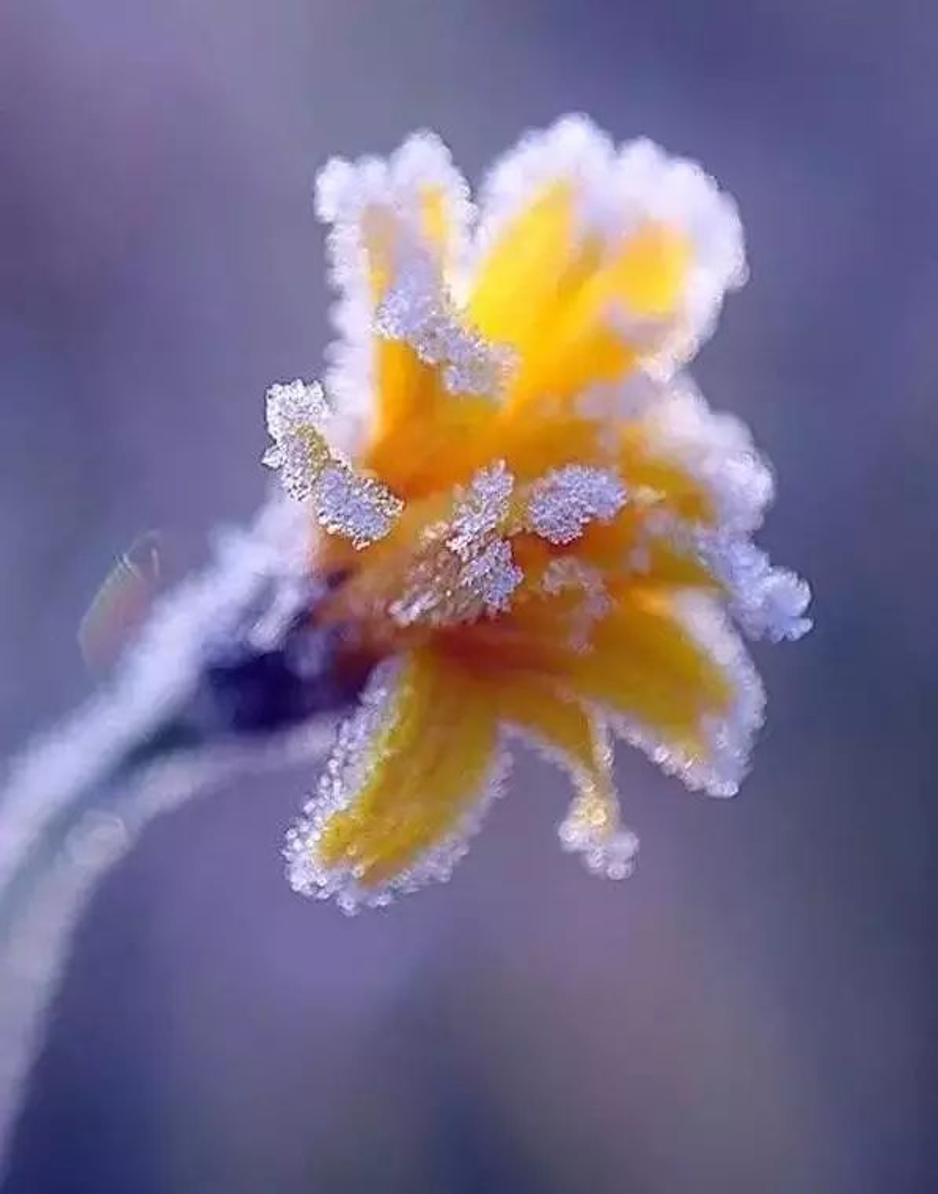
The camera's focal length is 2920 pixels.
[request] What width must the gripper clear to close on the flower seen at x=523, y=495?
[reply] about 13 mm
[request] What's the distance to the flower petal seen at x=376, y=260 from the camera position?
[reply] about 78 mm
[request] please estimate depth for the flower seen at x=523, y=495
[reply] about 77 mm
[request] how far apart the flower petal seen at x=376, y=260 and the flower seen at x=523, y=495
[reply] about 8 mm
